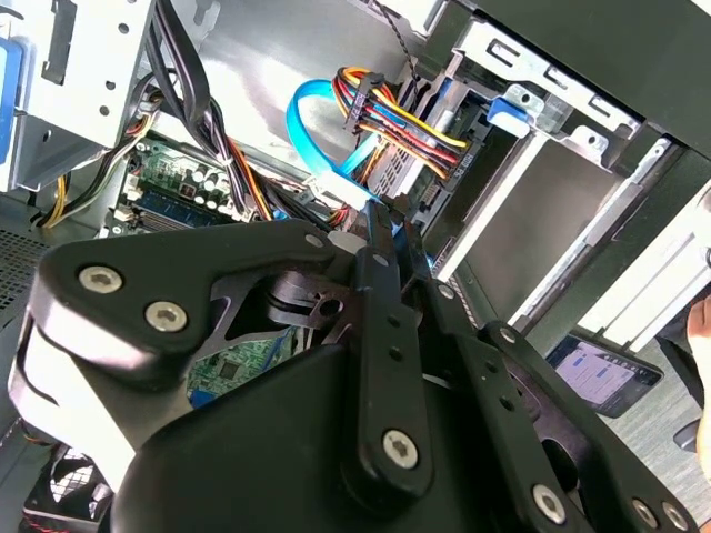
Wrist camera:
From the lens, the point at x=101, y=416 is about 64 millimeters away.
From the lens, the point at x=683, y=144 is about 173 millimeters away.
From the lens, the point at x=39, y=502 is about 295 millimeters away.
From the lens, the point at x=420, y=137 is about 181 millimeters away.
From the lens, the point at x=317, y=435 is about 69 millimeters away.
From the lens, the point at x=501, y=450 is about 72 millimeters away.
